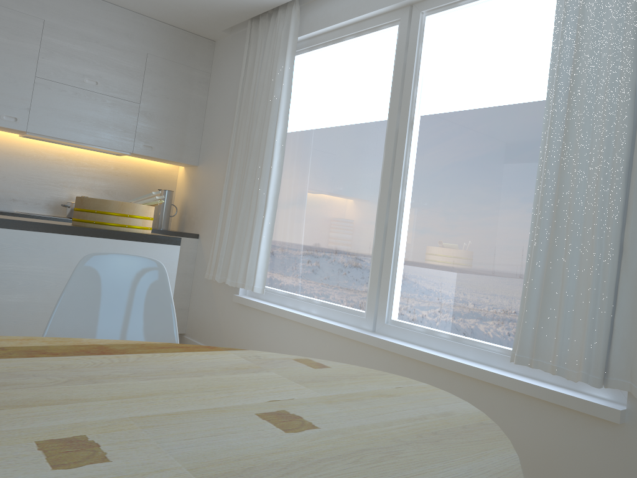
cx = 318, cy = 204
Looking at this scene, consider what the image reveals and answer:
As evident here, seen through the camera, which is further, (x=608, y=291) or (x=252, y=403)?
(x=608, y=291)

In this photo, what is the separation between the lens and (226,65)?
15.7ft

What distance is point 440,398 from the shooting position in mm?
1130

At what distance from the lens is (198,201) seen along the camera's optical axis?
484 cm

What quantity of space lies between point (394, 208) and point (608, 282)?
1304mm

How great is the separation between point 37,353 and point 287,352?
2610 millimetres

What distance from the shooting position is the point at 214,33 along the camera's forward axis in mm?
4823

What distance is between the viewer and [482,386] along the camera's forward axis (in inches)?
97.6

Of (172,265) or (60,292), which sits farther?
(172,265)

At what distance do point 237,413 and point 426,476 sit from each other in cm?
31

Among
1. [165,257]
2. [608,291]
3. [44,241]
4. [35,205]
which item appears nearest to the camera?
[608,291]

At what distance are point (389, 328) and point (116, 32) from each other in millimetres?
3225

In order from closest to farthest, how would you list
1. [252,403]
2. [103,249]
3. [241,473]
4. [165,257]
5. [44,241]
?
[241,473] → [252,403] → [44,241] → [103,249] → [165,257]

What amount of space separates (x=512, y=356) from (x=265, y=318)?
1.91m

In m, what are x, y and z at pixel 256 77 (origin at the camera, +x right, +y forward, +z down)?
(-0.48, 4.23, -0.97)

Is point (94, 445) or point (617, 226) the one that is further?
point (617, 226)

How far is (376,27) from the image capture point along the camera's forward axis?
11.4 ft

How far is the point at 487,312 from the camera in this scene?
103 inches

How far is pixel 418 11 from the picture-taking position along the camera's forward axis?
10.5 feet

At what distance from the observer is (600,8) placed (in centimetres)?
223

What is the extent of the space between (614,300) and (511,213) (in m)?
0.65

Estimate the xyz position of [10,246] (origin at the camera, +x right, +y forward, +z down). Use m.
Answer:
(-1.25, 2.23, 0.17)

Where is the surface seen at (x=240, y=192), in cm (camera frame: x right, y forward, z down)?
(-59, 414, -9)
